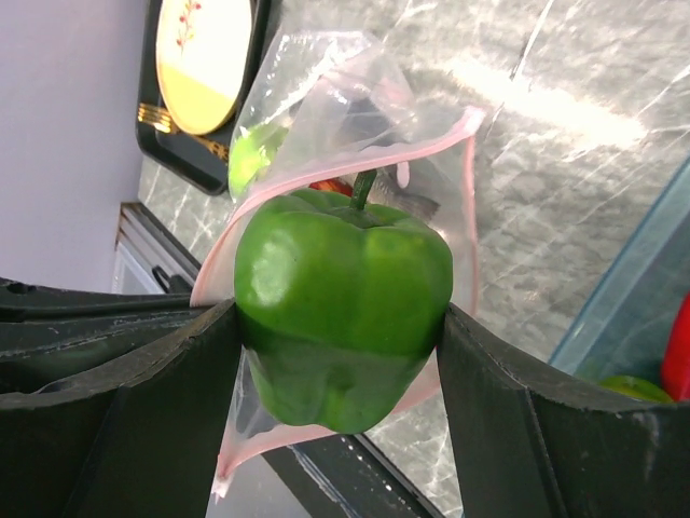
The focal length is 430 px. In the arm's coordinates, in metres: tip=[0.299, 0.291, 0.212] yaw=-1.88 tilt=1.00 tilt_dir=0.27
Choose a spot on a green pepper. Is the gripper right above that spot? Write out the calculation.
Green pepper: pixel (343, 283)
Going straight down, the gripper lands at: (338, 309)
Error right in the image ≈ 0.020 m
Error up in the image ≈ 0.014 m
Image right, in the arm's axes = (cos(yaw), sin(yaw)) = (cos(-1.88), sin(-1.88)) = (-0.304, -0.953)
Image up, in the arm's axes = (-sin(yaw), cos(yaw)) = (0.953, -0.304)
Move = error right * image right + error up * image up = 0.020 * (-0.304, -0.953) + 0.014 * (0.953, -0.304) = (0.007, -0.023) m
Goal = tip + move = (0.299, 0.291) + (0.007, -0.023) = (0.306, 0.268) m
Length of the move = sqrt(0.007^2 + (-0.023)^2) = 0.024 m
Lined up (within 0.02 m)? 0.024 >= 0.02, so no
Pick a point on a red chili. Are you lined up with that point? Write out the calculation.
Red chili: pixel (674, 350)
Going straight down, the gripper lands at: (338, 309)
Error right in the image ≈ 0.086 m
Error up in the image ≈ -0.041 m
Image right, in the arm's axes = (cos(yaw), sin(yaw)) = (cos(-1.88), sin(-1.88)) = (-0.304, -0.953)
Image up, in the arm's axes = (-sin(yaw), cos(yaw)) = (0.953, -0.304)
Move = error right * image right + error up * image up = 0.086 * (-0.304, -0.953) + (-0.041) * (0.953, -0.304) = (-0.065, -0.069) m
Goal = tip + move = (0.299, 0.291) + (-0.065, -0.069) = (0.234, 0.222) m
Length of the move = sqrt((-0.065)^2 + (-0.069)^2) = 0.095 m
Lined up (within 0.02 m)? 0.095 >= 0.02, so no
